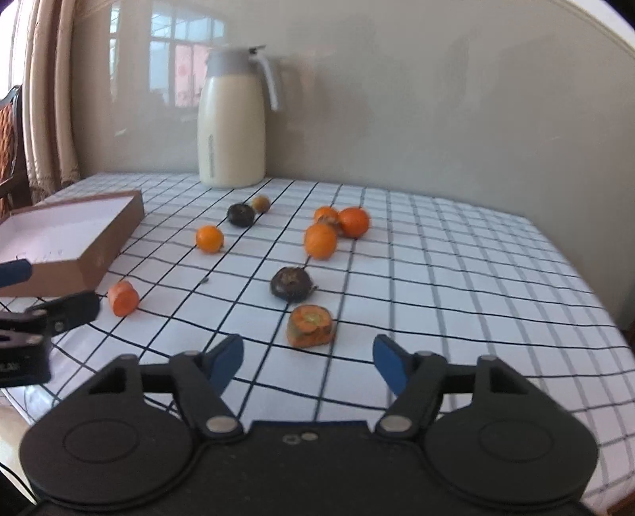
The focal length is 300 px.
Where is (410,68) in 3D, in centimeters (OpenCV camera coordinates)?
(18.9, -38.6, 44.7)

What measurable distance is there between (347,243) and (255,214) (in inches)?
6.10

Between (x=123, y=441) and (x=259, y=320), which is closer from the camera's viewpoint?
(x=123, y=441)

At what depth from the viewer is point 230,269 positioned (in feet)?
1.025

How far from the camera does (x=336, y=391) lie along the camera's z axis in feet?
0.632

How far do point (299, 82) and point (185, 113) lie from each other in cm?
27.7

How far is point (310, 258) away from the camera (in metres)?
0.340

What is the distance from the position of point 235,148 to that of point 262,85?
144mm

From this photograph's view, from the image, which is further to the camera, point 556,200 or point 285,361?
point 556,200

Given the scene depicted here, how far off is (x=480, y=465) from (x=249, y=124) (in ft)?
1.819

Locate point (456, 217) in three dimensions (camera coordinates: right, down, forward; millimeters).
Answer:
(262, -96, 485)

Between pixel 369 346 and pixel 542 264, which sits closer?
pixel 369 346

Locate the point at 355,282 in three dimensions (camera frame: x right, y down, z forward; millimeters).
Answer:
(45, 12, 305)

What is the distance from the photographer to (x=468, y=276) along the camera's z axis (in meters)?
0.324

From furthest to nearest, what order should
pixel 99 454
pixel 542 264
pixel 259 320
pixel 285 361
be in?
1. pixel 542 264
2. pixel 259 320
3. pixel 285 361
4. pixel 99 454

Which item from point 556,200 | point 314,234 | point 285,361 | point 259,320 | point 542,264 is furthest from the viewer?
point 556,200

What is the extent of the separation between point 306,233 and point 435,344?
0.592ft

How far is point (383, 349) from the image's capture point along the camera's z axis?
0.384 feet

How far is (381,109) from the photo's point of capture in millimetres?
505

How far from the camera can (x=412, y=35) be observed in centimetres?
40.7

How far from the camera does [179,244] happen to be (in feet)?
1.164

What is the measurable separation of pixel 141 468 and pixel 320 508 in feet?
0.106

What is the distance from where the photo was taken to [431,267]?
1.107ft
